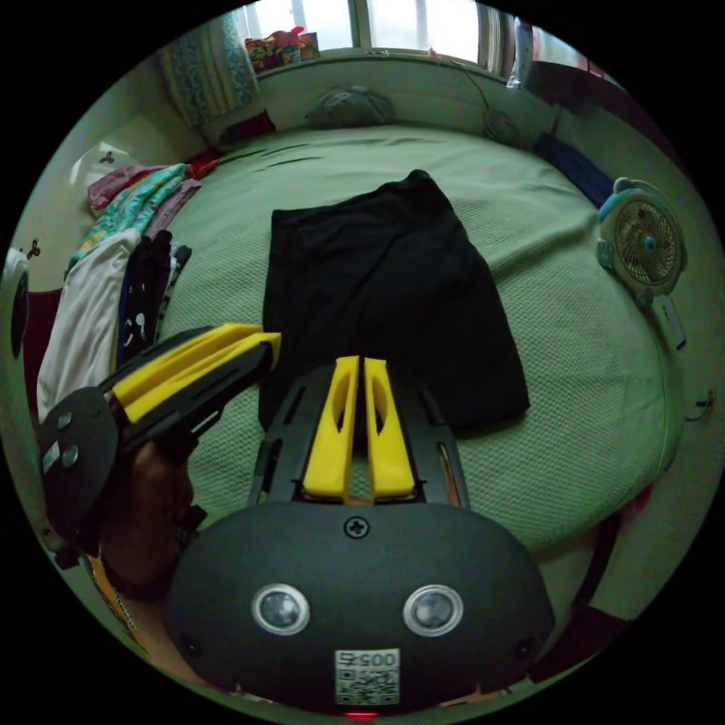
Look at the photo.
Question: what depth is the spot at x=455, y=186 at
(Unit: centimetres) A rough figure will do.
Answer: 40 centimetres from the camera.

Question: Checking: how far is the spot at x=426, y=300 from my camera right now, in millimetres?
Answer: I'd estimate 269 millimetres.

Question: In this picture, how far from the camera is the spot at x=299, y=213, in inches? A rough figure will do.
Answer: Around 13 inches.

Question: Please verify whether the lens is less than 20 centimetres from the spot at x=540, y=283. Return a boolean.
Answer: false

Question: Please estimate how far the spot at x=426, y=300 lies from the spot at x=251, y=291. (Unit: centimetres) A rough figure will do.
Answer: approx 28 centimetres

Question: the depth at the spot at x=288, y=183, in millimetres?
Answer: It's about 437 millimetres away.

